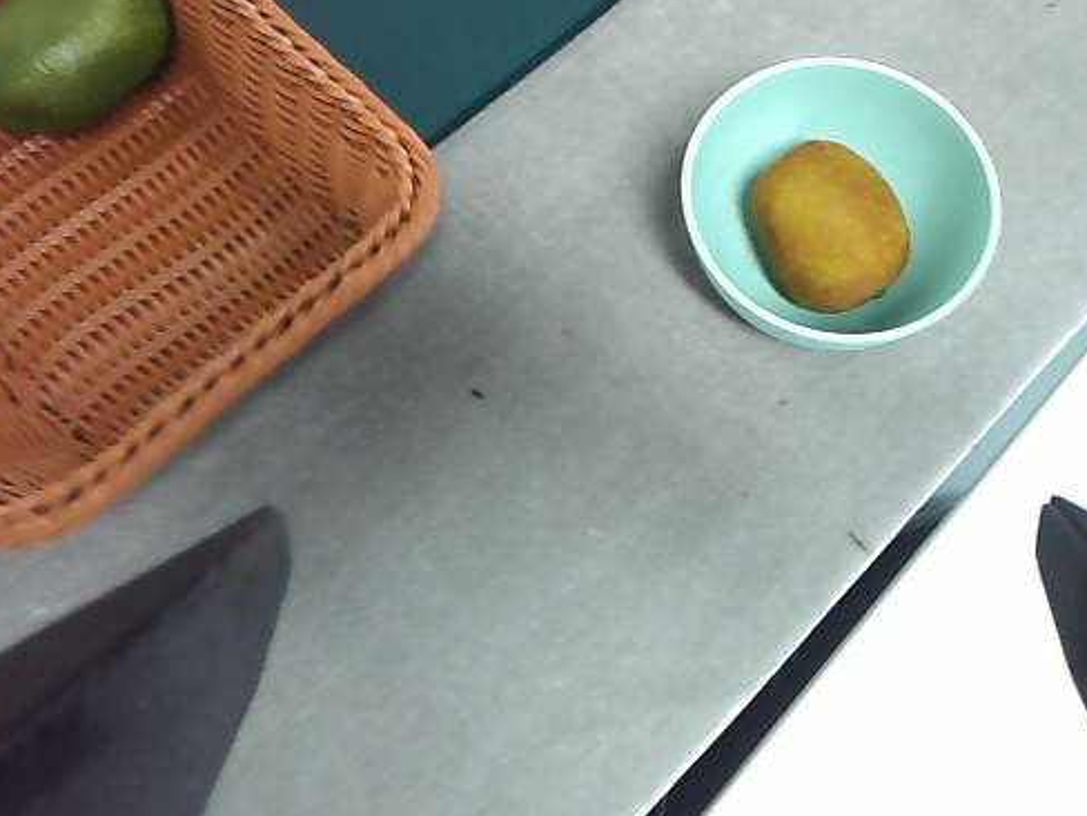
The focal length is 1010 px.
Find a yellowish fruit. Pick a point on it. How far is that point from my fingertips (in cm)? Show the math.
Where the fingertips would meet: at (676, 530), depth ≈ 12.3 cm
Yellowish fruit: at (827, 224), depth ≈ 38.8 cm
Forward = object depth − fingertip depth = 38.8 − 12.3 = 26.5 cm
Right of the fingertips ≈ 6.0 cm
Down from the fingertips ≈ -5.4 cm
Distance = √(forward² + right² + down²) = √(26.5² + 6.0² + (-5.4)²) = 27.7 cm
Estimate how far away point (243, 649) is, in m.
0.111
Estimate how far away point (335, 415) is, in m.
0.395
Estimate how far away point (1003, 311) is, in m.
0.425
